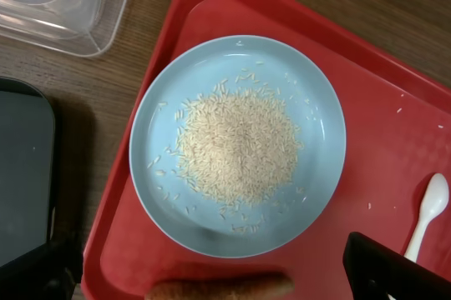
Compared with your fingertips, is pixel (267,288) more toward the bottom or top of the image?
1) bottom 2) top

1) bottom

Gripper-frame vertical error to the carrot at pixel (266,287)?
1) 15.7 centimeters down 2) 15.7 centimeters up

1) 15.7 centimeters down

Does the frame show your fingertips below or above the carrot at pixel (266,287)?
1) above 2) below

1) above

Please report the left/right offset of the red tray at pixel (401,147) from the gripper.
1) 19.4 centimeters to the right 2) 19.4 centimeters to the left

1) 19.4 centimeters to the right

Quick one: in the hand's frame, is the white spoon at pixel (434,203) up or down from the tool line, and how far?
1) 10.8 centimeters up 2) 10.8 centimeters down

2) 10.8 centimeters down

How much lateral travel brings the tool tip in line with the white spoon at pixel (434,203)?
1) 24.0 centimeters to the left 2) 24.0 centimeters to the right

2) 24.0 centimeters to the right

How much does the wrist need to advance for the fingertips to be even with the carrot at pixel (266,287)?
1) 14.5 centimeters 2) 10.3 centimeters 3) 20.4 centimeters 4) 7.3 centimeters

2) 10.3 centimeters

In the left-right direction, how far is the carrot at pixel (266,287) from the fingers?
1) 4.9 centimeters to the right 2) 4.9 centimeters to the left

1) 4.9 centimeters to the right

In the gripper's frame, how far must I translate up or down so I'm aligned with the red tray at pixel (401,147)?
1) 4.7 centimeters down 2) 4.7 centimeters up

1) 4.7 centimeters down

